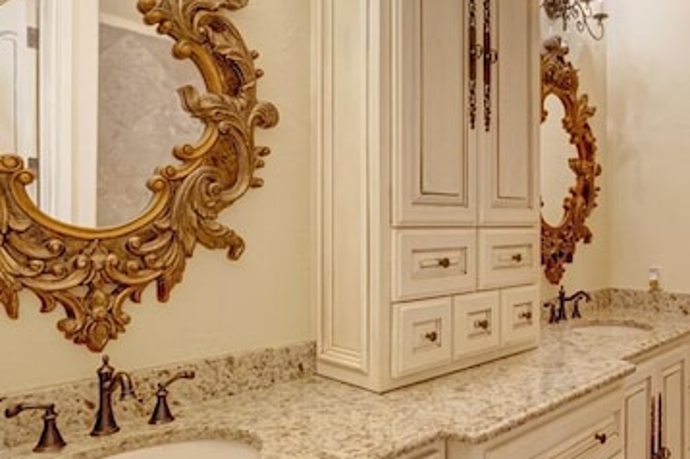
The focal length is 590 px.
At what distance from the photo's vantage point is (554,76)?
2.50 meters

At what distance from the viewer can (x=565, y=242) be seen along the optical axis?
8.35ft

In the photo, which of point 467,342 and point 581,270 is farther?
point 581,270

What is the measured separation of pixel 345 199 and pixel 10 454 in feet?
2.98

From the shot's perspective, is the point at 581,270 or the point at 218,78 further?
the point at 581,270

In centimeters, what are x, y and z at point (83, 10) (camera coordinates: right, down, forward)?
(-56, -49, 142)

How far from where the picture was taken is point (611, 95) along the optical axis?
2830 millimetres

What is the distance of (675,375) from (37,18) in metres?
2.33

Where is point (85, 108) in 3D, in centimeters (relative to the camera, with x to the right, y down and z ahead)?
(-56, -27, 143)

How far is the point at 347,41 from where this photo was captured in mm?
1654

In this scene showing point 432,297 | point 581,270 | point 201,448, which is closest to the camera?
point 201,448

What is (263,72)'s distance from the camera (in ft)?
5.46

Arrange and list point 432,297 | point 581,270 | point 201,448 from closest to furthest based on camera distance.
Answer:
point 201,448 < point 432,297 < point 581,270

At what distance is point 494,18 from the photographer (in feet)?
5.93

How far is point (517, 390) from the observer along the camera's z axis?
4.98 ft

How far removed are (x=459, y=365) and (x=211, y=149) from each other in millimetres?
921

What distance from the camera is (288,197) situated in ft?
5.68

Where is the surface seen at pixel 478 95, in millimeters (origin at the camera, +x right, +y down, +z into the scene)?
(416, -412, 1756)

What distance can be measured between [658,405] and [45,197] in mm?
2038

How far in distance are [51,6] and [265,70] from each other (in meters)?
0.50

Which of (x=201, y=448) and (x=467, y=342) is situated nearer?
(x=201, y=448)

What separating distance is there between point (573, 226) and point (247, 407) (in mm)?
1733

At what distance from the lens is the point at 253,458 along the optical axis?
50.9 inches
